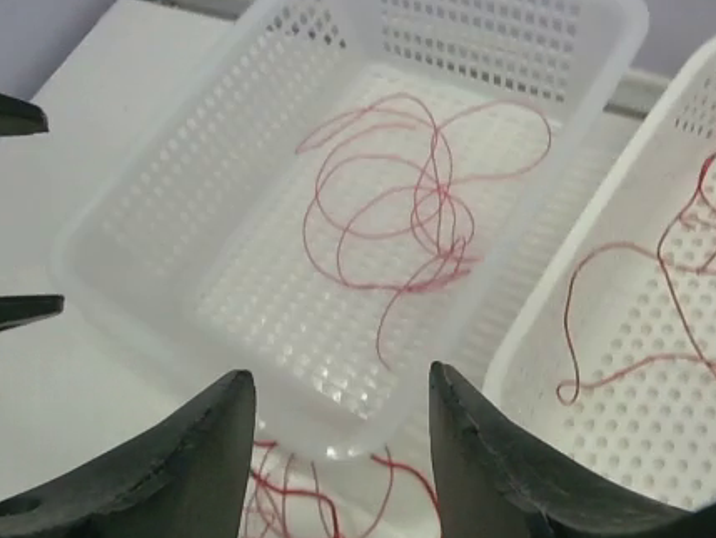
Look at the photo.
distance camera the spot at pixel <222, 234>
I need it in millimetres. 512 millimetres
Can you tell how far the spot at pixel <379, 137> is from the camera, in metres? 0.530 metres
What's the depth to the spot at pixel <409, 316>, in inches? 17.6 inches
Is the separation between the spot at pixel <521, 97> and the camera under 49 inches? yep
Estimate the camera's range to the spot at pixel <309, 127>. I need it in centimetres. 54.7 centimetres
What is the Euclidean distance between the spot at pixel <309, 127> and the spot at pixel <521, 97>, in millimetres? 170 millimetres
